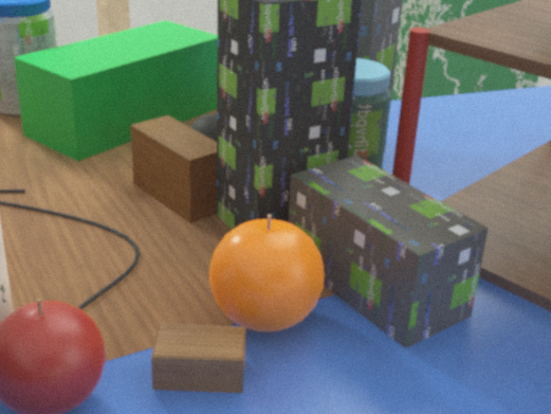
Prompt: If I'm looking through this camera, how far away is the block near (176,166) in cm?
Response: 63.4 cm

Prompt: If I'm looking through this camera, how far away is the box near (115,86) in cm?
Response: 74.2 cm

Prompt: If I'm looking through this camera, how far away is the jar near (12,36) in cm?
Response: 77.9 cm

